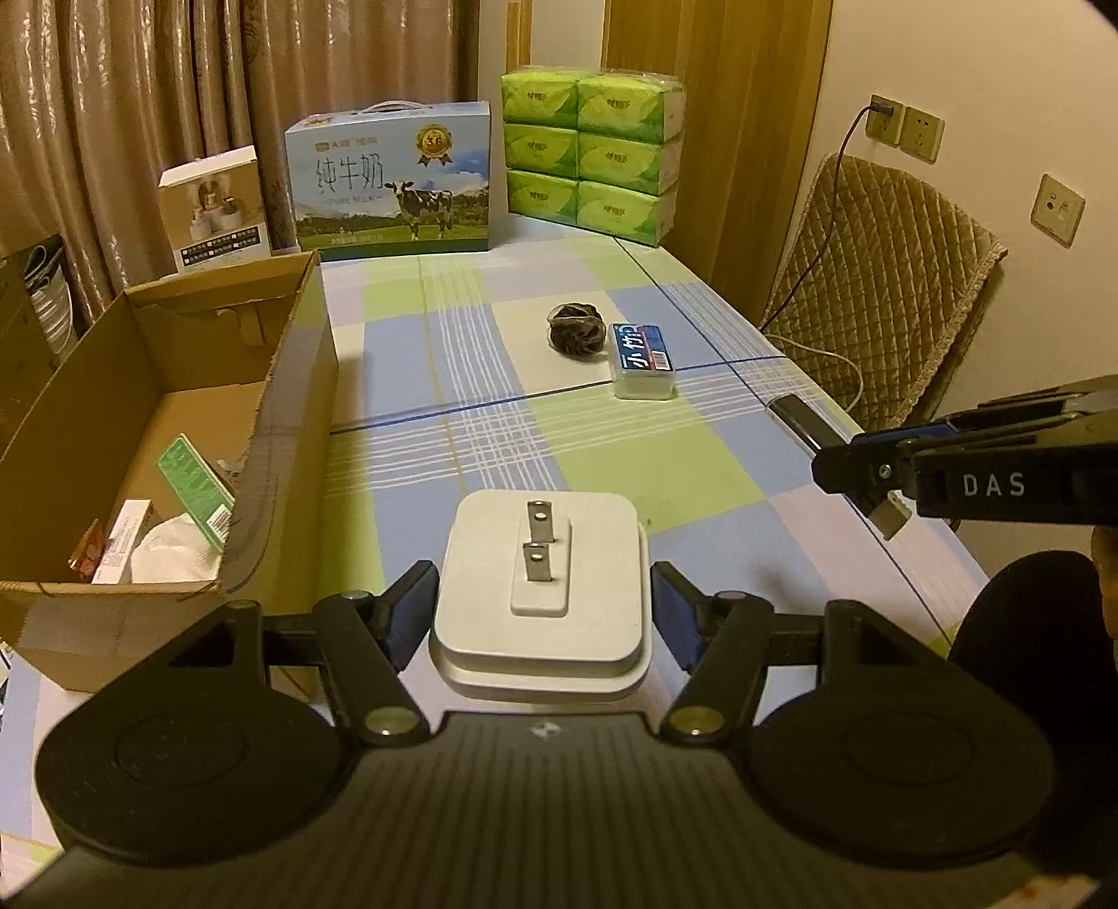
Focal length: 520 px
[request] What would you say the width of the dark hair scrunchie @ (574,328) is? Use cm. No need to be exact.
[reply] 6 centimetres
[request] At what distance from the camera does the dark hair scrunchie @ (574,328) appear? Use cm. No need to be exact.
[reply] 49 centimetres
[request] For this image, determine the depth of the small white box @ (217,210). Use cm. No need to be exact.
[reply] 51 centimetres
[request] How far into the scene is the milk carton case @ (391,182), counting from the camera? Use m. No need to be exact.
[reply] 0.61 metres
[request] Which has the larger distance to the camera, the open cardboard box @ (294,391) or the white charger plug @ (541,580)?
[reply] the open cardboard box
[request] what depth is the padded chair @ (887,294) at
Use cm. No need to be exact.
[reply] 76 centimetres
